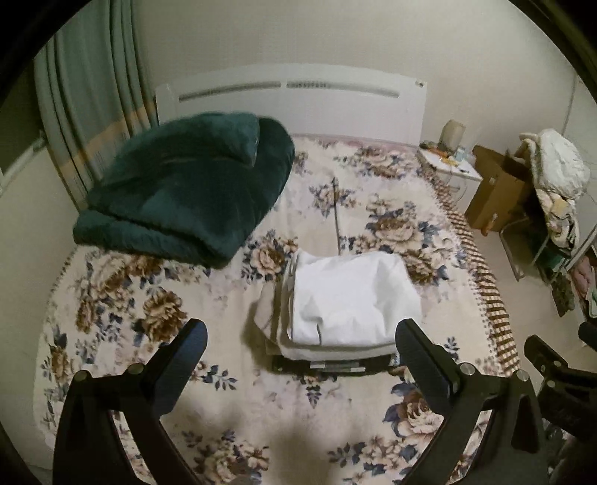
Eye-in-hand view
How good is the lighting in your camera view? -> The light is rather dim and uneven, with dark corners around the edge of the view.
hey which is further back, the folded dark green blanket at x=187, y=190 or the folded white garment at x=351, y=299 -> the folded dark green blanket
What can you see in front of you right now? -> I see a bedroom with a flower-patterned bed holding a bundled dark green blanket and a stack of folded fabric, with a small bedside table and a cardboard box off to the right.
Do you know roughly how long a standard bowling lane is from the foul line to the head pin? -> It is 60 feet, or about 18 metres, from the foul line to the head pin.
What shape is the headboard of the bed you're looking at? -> Long, low rectangle
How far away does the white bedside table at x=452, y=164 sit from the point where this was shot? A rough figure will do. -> around 1.20 m
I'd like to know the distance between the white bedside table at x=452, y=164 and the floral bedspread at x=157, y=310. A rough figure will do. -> around 1.74 m
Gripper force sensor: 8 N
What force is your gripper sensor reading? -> 8 N
